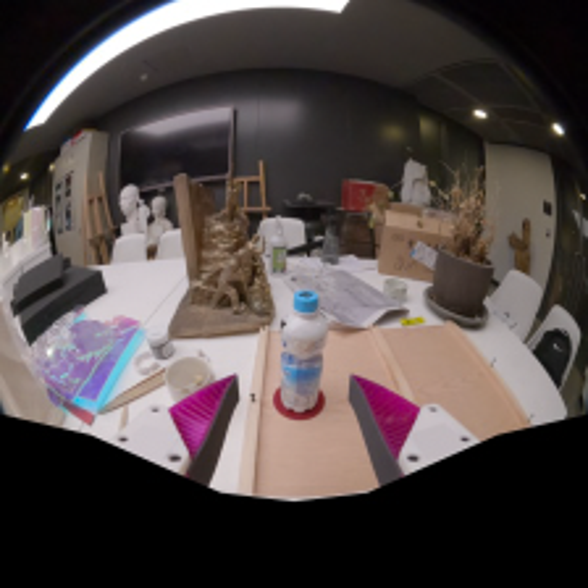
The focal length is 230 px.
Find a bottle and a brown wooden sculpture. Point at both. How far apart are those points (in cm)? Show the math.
Bottle: pixel (305, 332), depth: about 27.2 cm
Brown wooden sculpture: pixel (229, 292), depth: about 54.9 cm
Offset in the image plane: about 18.0 cm
Depth offset = 54.9 - 27.2 = 27.7 cm
Straight-line distance = sqrt(offset in the image plane^2 + depth offset^2) = sqrt(18.0^2 + 27.7^2) = 33.0 cm
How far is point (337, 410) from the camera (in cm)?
34.3
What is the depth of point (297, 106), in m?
2.023
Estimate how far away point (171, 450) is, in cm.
6.3
